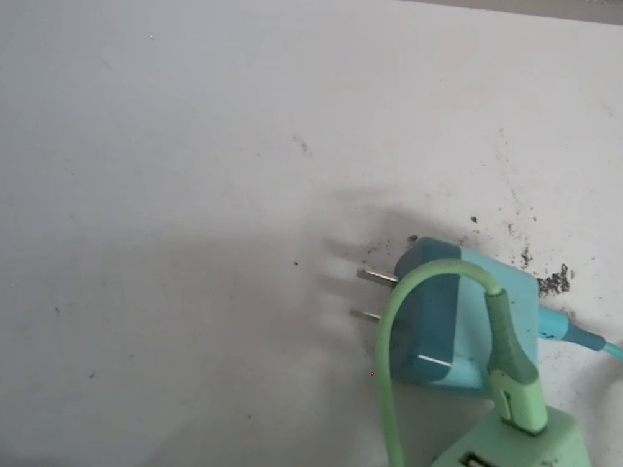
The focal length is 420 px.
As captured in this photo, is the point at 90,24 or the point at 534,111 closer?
the point at 90,24

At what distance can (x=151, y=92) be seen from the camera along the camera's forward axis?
0.530 feet

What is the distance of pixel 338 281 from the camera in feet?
0.48

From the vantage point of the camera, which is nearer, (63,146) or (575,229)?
(63,146)

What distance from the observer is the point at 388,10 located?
203 millimetres

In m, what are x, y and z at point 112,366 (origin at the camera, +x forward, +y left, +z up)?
(0.124, 0.054, -0.035)

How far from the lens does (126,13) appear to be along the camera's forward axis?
0.566 ft

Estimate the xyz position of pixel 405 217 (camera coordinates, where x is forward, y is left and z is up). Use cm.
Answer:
(16.1, -3.8, 0.6)

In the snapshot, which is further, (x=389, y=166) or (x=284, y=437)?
(x=389, y=166)

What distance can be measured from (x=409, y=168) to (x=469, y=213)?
0.100 ft

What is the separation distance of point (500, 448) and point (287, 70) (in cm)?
14.9

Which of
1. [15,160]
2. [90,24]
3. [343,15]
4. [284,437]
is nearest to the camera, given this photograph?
[284,437]

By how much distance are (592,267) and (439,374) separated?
0.349 feet

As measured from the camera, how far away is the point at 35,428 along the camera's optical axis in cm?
11.6

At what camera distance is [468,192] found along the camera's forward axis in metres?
0.17

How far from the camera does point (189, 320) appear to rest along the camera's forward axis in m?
0.13

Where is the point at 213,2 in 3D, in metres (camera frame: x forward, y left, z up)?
(0.183, 0.037, 0.085)

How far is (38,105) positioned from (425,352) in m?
0.14

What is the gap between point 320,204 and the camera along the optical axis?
0.16 metres

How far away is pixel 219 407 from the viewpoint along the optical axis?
12.4cm

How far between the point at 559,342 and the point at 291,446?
0.365 feet

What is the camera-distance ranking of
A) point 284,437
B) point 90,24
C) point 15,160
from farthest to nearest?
point 90,24, point 15,160, point 284,437

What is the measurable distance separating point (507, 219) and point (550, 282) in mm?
31
